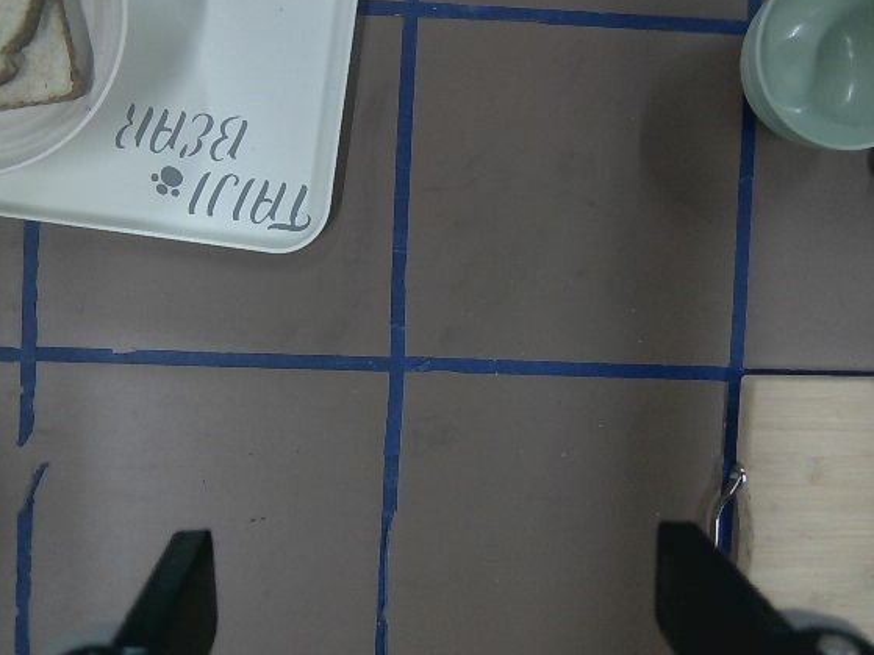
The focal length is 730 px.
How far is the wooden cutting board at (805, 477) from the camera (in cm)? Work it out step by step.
Actual span ≈ 15.8 cm
Opposite edges: (805, 377), (805, 608)
Apparent span = 608 - 377 = 231 px
Depth = focal length × actual span / apparent span = 730 × 15.8 / 231 = 49.9 cm
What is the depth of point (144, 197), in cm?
47.5
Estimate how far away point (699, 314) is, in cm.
49.7
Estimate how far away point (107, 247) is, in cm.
47.5
